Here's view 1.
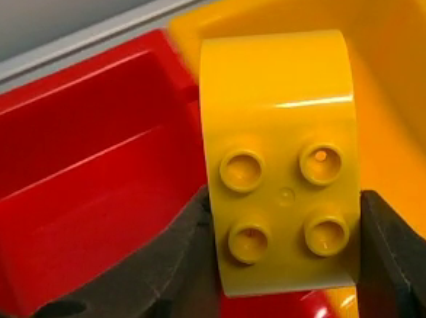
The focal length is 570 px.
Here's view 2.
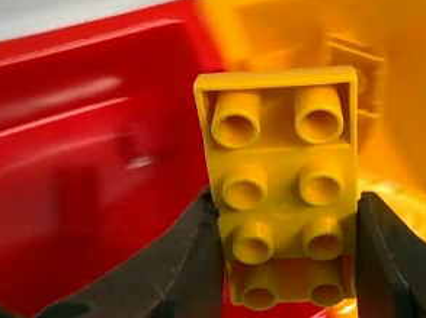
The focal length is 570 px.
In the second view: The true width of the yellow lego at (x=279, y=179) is 3.1 cm.
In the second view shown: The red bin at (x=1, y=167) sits 22.9 cm from the camera.
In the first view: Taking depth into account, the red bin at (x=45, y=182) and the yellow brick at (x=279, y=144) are 20.8 cm apart.
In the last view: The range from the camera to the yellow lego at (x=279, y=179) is 12.2 cm.
